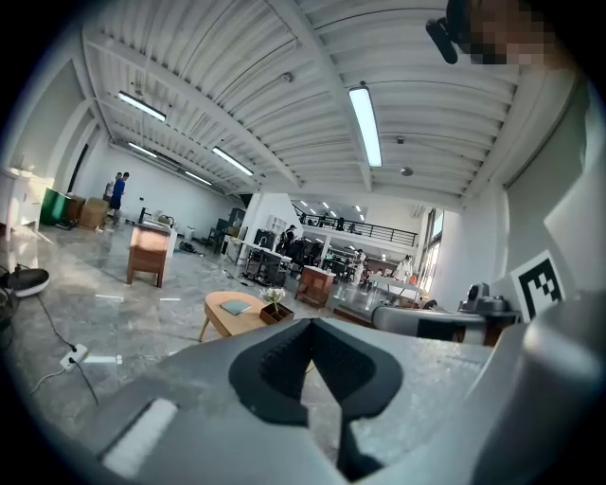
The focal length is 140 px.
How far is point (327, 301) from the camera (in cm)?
298.0
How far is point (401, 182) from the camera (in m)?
2.303
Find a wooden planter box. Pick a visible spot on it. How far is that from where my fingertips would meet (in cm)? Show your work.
Where the fingertips would meet: pixel (317, 312), depth ≈ 11.0 cm
Wooden planter box: pixel (272, 317), depth ≈ 89.8 cm
Forward = object depth − fingertip depth = 89.8 − 11.0 = 78.8 cm
Right of the fingertips ≈ -25.1 cm
Down from the fingertips ≈ 43.1 cm
Distance = √(forward² + right² + down²) = √(78.8² + (-25.1)² + 43.1²) = 93.3 cm
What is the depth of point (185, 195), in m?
4.025
